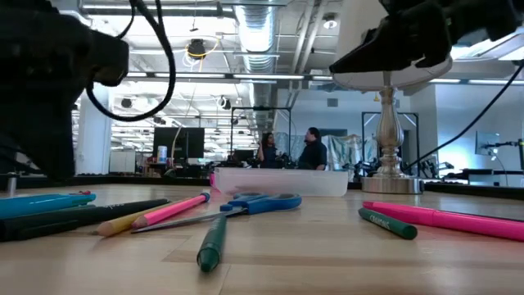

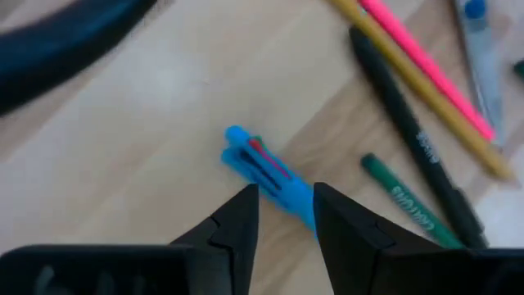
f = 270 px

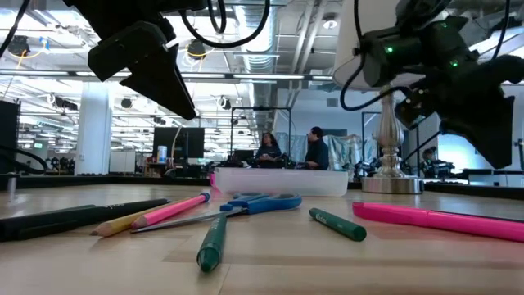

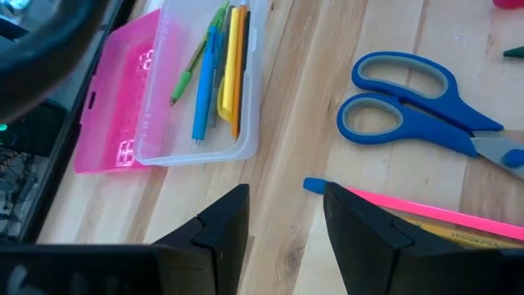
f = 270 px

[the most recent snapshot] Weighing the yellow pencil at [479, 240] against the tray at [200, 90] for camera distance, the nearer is the yellow pencil.
